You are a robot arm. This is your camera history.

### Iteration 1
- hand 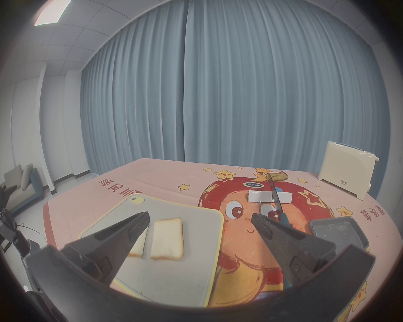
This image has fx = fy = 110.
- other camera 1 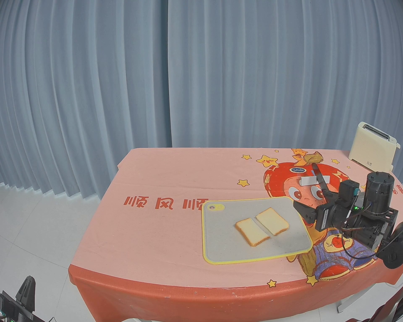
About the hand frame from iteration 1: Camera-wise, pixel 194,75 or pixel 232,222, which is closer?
Pixel 232,222

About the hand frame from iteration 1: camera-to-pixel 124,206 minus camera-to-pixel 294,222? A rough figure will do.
Approx. 6 centimeters


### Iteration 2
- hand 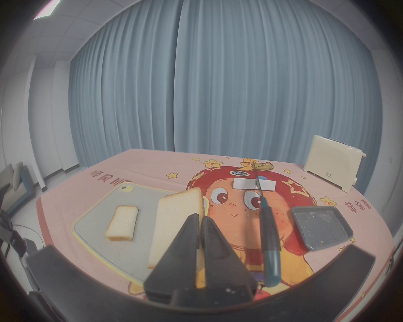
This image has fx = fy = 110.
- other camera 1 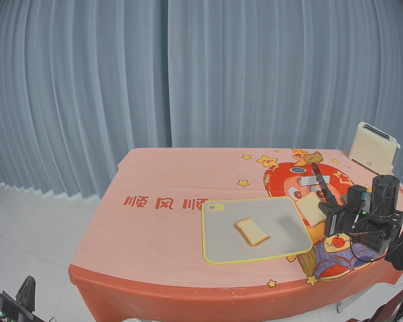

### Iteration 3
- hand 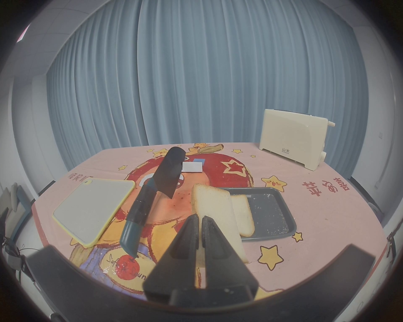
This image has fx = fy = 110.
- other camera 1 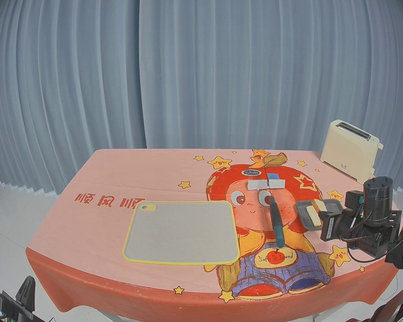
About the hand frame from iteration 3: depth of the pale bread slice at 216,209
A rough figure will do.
Approx. 10 centimeters

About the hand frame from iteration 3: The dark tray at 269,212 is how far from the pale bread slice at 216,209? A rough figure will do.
Approx. 13 centimeters

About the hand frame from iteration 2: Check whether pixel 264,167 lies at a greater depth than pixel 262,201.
Yes

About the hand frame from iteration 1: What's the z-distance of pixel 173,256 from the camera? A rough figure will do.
Approx. 13 centimeters

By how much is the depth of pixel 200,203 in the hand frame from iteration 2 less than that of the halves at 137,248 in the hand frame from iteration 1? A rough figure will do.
3 centimeters

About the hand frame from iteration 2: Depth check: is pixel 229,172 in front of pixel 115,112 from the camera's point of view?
Yes

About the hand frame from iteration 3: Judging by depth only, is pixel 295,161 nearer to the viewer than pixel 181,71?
Yes

